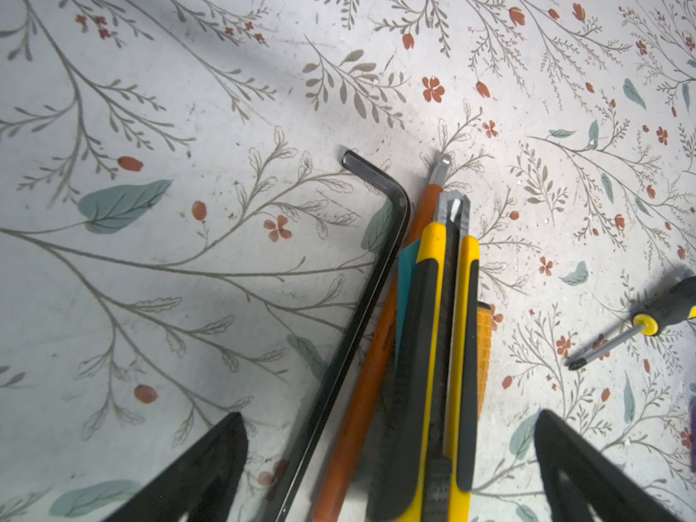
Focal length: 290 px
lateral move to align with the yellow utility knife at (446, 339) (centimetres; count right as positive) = +2.6
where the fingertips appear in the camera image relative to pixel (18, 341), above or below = below
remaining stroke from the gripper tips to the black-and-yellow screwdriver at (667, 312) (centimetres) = 10.8
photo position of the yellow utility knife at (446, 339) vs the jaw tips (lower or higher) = higher
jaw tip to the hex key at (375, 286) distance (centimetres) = 6.9
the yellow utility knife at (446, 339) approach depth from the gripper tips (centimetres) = 3.8
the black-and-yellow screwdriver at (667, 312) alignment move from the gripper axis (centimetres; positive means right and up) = +20.0, -3.7
